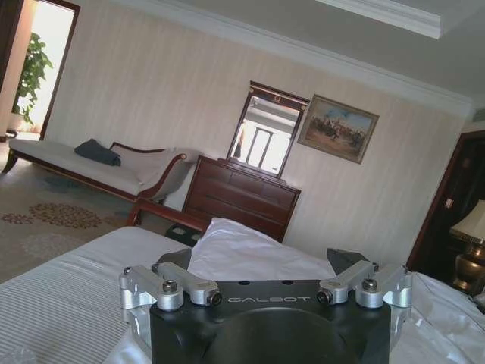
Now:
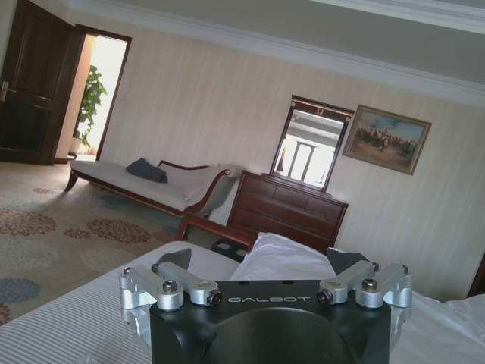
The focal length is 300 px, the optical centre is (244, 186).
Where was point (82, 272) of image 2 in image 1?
[23, 260]
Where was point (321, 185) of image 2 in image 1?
[276, 172]
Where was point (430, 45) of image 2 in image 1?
[380, 41]
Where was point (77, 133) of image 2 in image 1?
[17, 109]
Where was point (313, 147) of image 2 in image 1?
[271, 133]
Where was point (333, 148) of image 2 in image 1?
[289, 135]
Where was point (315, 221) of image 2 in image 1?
[269, 207]
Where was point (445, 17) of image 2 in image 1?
[394, 15]
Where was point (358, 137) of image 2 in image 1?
[313, 126]
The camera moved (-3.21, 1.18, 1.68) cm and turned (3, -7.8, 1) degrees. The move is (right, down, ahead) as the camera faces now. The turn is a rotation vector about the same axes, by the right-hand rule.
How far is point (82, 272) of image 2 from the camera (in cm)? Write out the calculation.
Match in image 1: (23, 260)
Lens distortion: small
Corrected for the turn = (23, 260) rotated by (-3, 7.8, -1) degrees = (79, 273)
Shift in x = 79 − 82 = -3 px, too small to triangulate
Estimated depth ≈ 188.8 cm
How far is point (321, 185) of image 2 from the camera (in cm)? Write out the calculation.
Match in image 1: (276, 172)
Lens distortion: small
Corrected for the turn = (276, 172) rotated by (-3, 7.8, -1) degrees = (318, 187)
Shift in x = 318 − 321 = -3 px, too small to triangulate
Estimated depth ≈ 350.8 cm
